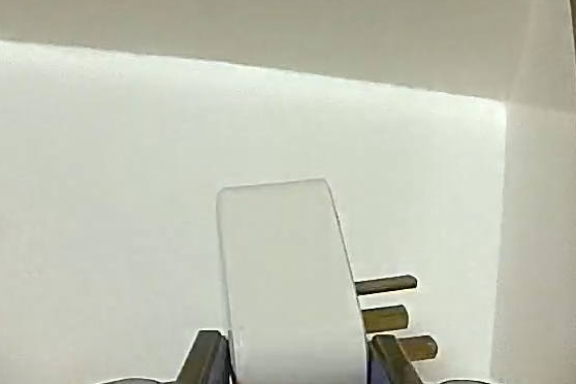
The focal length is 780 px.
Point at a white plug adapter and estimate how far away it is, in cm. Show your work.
Position in the image: (288, 310)
Endpoints: (226, 328), (362, 315)
Size in pixels = sqrt((362 - 226)^2 + (328 - 315)^2) = 137 px
Real size ≈ 2.3 cm
Depth = focal length * real size / size in pixels = 780 * 2.3 / 137 = 13.1 cm
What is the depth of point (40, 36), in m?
0.348
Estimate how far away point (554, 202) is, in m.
0.200
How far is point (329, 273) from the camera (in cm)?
13.7
